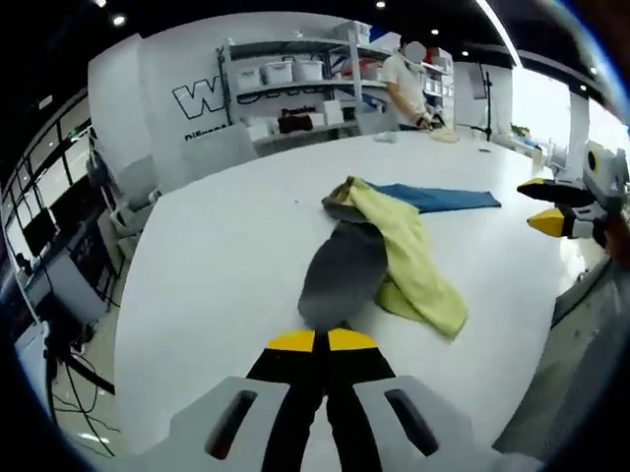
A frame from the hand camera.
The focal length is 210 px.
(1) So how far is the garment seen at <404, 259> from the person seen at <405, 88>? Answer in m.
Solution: roughly 1.623 metres
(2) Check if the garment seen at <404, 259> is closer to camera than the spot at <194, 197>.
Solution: yes
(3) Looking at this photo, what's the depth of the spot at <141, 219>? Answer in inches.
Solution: roughly 54.9 inches
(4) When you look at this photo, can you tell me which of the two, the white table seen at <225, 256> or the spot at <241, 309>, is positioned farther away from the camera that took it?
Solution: the white table seen at <225, 256>
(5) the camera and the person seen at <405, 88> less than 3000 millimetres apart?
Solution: yes
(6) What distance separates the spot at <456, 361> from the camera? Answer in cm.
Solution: roughly 17.0 centimetres
